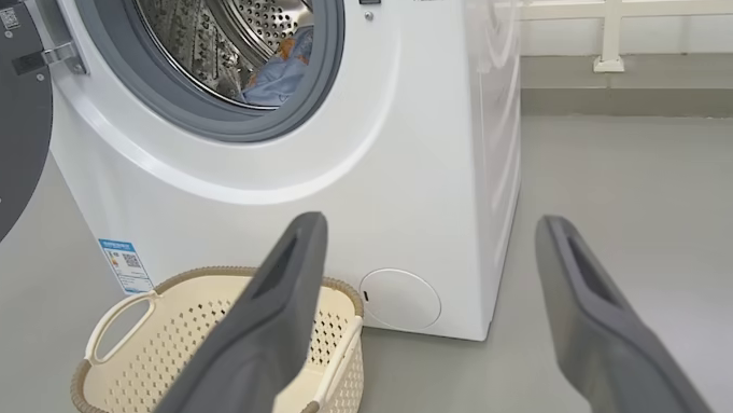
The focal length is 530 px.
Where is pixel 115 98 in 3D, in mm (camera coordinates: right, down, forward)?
(-292, -127, 632)

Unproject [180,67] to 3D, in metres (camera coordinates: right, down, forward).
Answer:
(-0.230, -0.173, 0.661)

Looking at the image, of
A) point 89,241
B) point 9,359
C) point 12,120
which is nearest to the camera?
point 12,120

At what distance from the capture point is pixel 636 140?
1.047 m

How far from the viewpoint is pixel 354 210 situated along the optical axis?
588 millimetres

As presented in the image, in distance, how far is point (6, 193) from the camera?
1.923 feet

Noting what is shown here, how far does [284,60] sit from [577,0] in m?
0.730

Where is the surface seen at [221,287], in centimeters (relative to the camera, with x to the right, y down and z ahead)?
(-17.4, 9.5, 67.3)

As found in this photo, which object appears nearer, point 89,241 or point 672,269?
point 672,269

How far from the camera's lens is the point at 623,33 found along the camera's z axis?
1202mm

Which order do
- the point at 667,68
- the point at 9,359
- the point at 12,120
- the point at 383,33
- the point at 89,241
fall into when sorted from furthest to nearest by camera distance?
the point at 667,68 > the point at 89,241 > the point at 9,359 > the point at 12,120 > the point at 383,33

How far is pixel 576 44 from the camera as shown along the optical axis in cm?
124.1

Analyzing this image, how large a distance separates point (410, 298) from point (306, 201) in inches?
6.58

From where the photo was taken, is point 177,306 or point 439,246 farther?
point 177,306

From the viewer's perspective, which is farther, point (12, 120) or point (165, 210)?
point (165, 210)

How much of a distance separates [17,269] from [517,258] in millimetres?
851

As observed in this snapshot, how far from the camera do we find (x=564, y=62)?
1268mm

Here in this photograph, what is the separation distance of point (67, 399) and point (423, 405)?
449 millimetres

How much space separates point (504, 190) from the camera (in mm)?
704

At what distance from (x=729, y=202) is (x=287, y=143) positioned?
0.721m

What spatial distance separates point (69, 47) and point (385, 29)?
1.220ft

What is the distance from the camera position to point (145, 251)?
760 millimetres

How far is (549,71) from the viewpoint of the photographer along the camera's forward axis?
1235 mm
